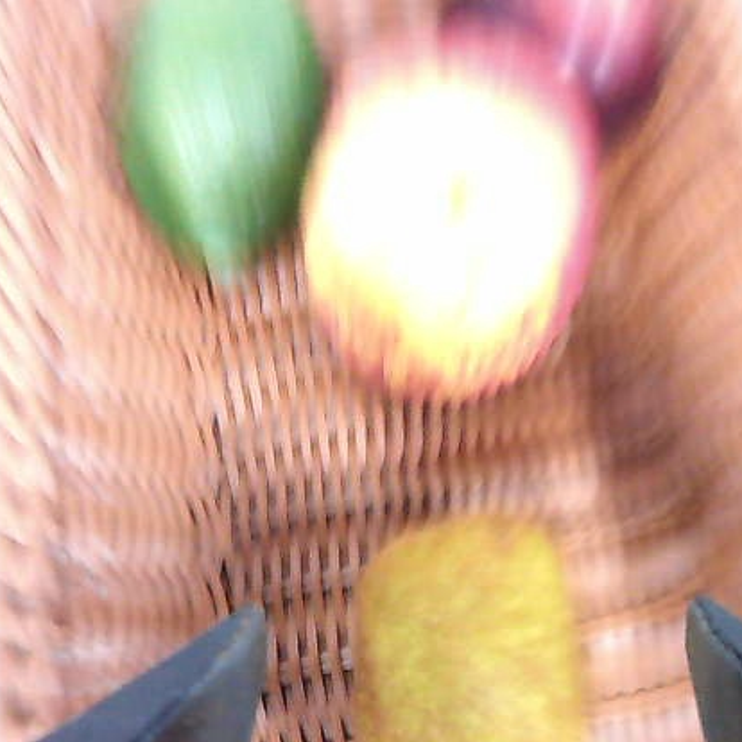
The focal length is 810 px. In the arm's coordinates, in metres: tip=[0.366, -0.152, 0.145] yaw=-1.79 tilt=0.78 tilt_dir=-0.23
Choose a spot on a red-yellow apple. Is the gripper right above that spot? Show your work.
Red-yellow apple: pixel (450, 232)
Spot straight below the gripper: (481, 674)
Gap right in the image ≈ -0.008 m
Gap up in the image ≈ 0.094 m
Image right, in the arm's axes = (cos(yaw), sin(yaw)) = (cos(-1.79), sin(-1.79)) = (-0.217, -0.976)
Image up, in the arm's axes = (-sin(yaw), cos(yaw)) = (0.976, -0.217)
Move = gap right × image right + gap up × image up = -0.008 × (-0.217, -0.976) + 0.094 × (0.976, -0.217) = (0.093, -0.013) m
New position = tip + move = (0.366, -0.152) + (0.093, -0.013) = (0.459, -0.165) m
Length of the move = √(0.093² + (-0.013)²) = 0.094 m
Lined up (within 0.02 m)? 0.094 ≥ 0.02, so no
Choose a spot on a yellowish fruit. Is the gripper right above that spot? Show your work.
Yellowish fruit: pixel (470, 678)
Spot straight below the gripper: (481, 674)
Gap right in the image ≈ -0.003 m
Gap up in the image ≈ -0.001 m
Image right, in the arm's axes = (cos(yaw), sin(yaw)) = (cos(-1.79), sin(-1.79)) = (-0.217, -0.976)
Image up, in the arm's axes = (-sin(yaw), cos(yaw)) = (0.976, -0.217)
Move = gap right × image right + gap up × image up = -0.003 × (-0.217, -0.976) + (-0.001) × (0.976, -0.217) = (0.000, 0.003) m
New position = tip + move = (0.366, -0.152) + (0.000, 0.003) = (0.366, -0.149) m
Length of the move = √(0.000² + 0.003²) = 0.003 m
Lined up (within 0.02 m)? 0.003 < 0.02, so yes
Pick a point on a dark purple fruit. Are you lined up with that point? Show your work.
Dark purple fruit: pixel (610, 43)
Spot straight below the gripper: (481, 674)
Gap right in the image ≈ 0.033 m
Gap up in the image ≈ 0.155 m
Image right, in the arm's axes = (cos(yaw), sin(yaw)) = (cos(-1.79), sin(-1.79)) = (-0.217, -0.976)
Image up, in the arm's axes = (-sin(yaw), cos(yaw)) = (0.976, -0.217)
Move = gap right × image right + gap up × image up = 0.033 × (-0.217, -0.976) + 0.155 × (0.976, -0.217) = (0.144, -0.066) m
New position = tip + move = (0.366, -0.152) + (0.144, -0.066) = (0.510, -0.218) m
Length of the move = √(0.144² + (-0.066)²) = 0.158 m
Lined up (within 0.02 m)? 0.158 ≥ 0.02, so no
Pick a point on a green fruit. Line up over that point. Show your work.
Green fruit: pixel (219, 126)
Spot straight below the gripper: (481, 674)
Gap right in the image ≈ -0.067 m
Gap up in the image ≈ 0.133 m
Image right, in the arm's axes = (cos(yaw), sin(yaw)) = (cos(-1.79), sin(-1.79)) = (-0.217, -0.976)
Image up, in the arm's axes = (-sin(yaw), cos(yaw)) = (0.976, -0.217)
Move = gap right × image right + gap up × image up = -0.067 × (-0.217, -0.976) + 0.133 × (0.976, -0.217) = (0.144, 0.037) m
New position = tip + move = (0.366, -0.152) + (0.144, 0.037) = (0.510, -0.115) m
Length of the move = √(0.144² + 0.037²) = 0.149 m
Lined up already (within 0.02 m)? 0.149 ≥ 0.02, so no
